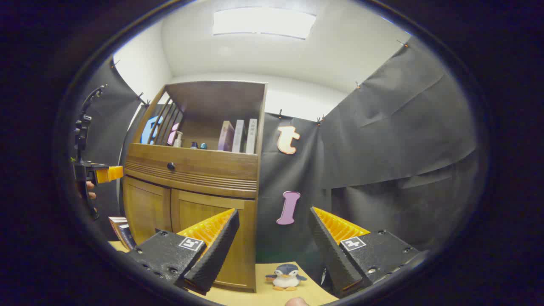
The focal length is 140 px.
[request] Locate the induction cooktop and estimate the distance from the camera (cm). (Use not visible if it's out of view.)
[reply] not visible
[request] From this vantage point, how far off is point <357, 173>? [cm]
[reply] 63.3 centimeters
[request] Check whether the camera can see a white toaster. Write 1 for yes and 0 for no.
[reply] 0
